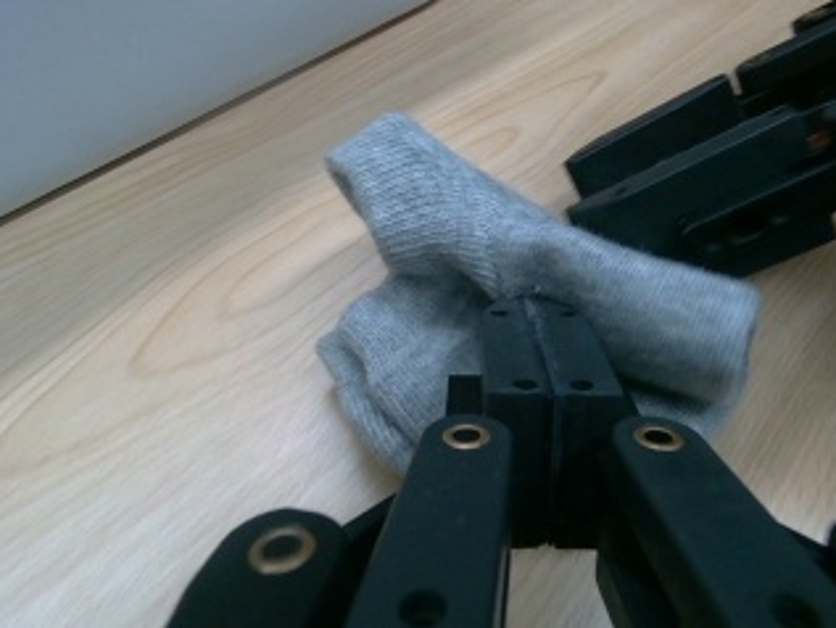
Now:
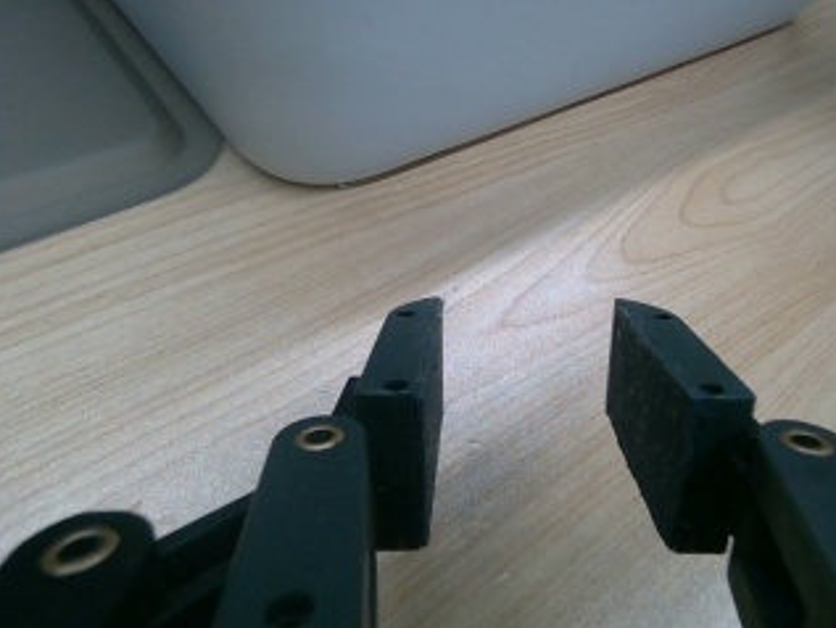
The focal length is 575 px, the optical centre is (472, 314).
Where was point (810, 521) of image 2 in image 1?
on the gripper
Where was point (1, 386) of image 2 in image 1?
out of view
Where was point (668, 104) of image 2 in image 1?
[209, 161]
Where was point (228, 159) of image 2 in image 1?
out of view
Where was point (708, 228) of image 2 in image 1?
[170, 373]
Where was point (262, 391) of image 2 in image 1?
out of view
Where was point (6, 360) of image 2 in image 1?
out of view
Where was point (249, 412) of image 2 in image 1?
out of view
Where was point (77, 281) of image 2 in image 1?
out of view
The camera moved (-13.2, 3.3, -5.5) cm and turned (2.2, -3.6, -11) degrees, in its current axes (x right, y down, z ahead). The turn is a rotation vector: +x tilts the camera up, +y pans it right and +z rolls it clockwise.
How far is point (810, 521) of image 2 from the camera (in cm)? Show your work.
Same point in image 1: it moves with the camera, so can't triangulate
Estimated depth ≈ 5.5 cm
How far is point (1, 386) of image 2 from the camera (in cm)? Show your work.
Same point in image 1: out of view, so can't triangulate
Estimated depth ≈ 11.8 cm
